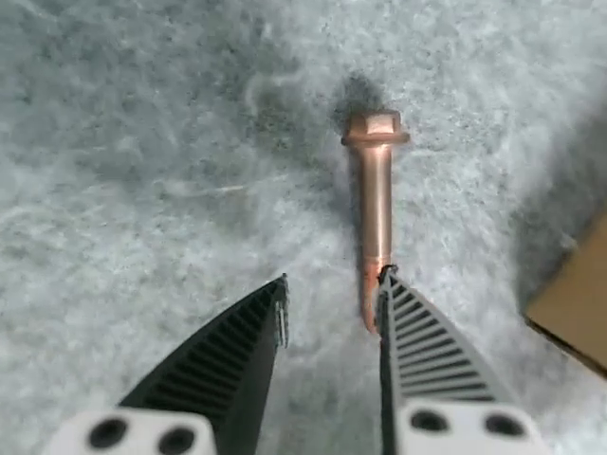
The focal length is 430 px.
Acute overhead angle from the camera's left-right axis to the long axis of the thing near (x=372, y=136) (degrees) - 87°
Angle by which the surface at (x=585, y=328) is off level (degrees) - 90°
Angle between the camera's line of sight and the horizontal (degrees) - 74°
